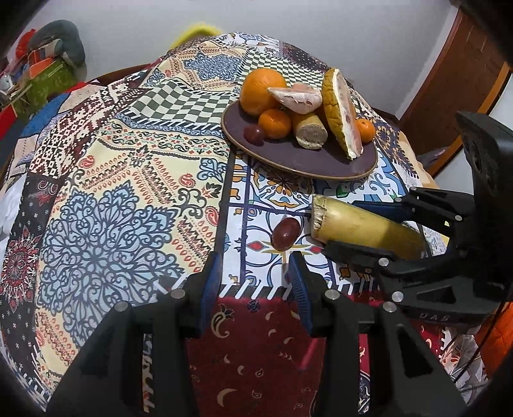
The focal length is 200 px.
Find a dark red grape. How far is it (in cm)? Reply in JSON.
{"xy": [253, 133], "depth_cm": 19.1}
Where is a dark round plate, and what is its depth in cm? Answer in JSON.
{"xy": [326, 162], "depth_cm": 19.9}
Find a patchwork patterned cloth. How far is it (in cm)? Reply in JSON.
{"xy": [136, 184], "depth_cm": 14.5}
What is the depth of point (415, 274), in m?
0.084
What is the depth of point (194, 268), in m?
0.122
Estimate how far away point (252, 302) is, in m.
0.115
